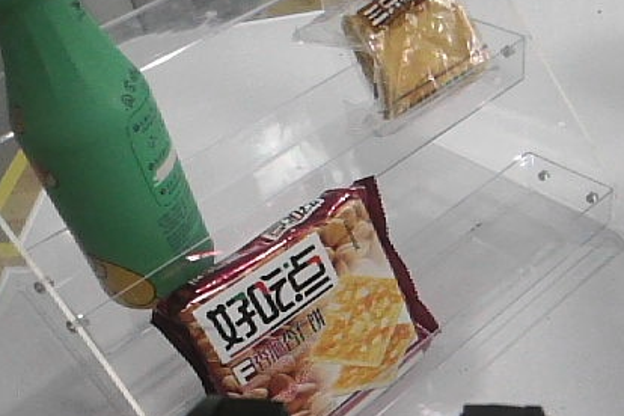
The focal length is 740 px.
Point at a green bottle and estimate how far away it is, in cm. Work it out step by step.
Pixel: (88, 122)
Edge pixels: (21, 148), (142, 77)
Span in the image = sqrt((142 - 21)**2 + (148 - 77)**2) = 140 px
Real span ~ 6.4 cm
Distance from the camera = focal length * real span / span in the image = 740 * 6.4 / 140 = 33.8 cm
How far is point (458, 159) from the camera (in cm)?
63.7
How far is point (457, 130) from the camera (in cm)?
66.8
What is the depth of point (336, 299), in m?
0.419
